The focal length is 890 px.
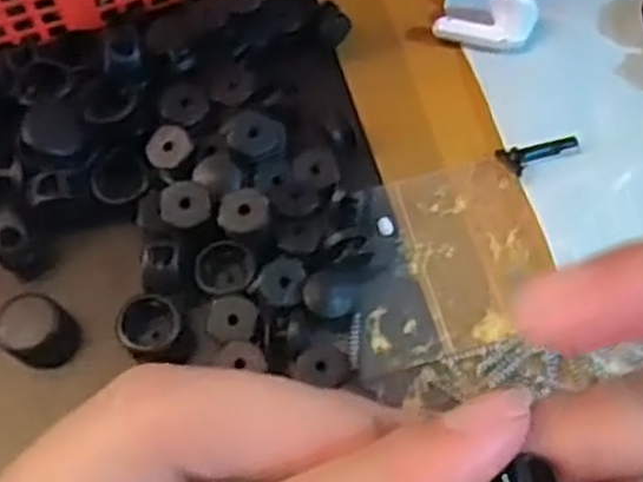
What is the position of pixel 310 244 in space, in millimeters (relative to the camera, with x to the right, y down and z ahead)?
(-3, 1, 246)

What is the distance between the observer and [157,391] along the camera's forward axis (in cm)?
13.2

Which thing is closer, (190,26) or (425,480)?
(425,480)

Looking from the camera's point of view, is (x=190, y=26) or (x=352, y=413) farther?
(x=190, y=26)

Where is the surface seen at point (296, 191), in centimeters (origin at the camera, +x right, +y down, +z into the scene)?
(-0.7, -1.4, 25.3)

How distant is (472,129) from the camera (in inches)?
10.66

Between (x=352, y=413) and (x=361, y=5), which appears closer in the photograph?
(x=352, y=413)

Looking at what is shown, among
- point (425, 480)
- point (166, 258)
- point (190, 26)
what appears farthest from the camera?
point (190, 26)

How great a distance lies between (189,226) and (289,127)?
0.04m

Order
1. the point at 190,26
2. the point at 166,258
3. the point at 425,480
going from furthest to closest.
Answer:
the point at 190,26 → the point at 166,258 → the point at 425,480

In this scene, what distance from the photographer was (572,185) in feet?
0.85

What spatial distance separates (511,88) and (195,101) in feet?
0.32

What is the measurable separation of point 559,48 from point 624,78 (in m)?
0.02

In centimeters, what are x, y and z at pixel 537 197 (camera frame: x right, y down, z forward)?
(6.2, -1.3, 25.4)

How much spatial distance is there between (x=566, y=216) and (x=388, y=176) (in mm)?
54

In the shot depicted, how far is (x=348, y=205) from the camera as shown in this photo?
0.25 m

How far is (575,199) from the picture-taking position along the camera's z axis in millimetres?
256

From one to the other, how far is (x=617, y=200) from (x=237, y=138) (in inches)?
4.39

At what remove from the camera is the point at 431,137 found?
0.27 metres

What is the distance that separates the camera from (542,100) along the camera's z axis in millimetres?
272

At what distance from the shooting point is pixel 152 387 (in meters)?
0.13

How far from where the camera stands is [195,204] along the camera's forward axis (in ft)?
0.80

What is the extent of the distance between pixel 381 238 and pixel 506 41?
7.8 cm
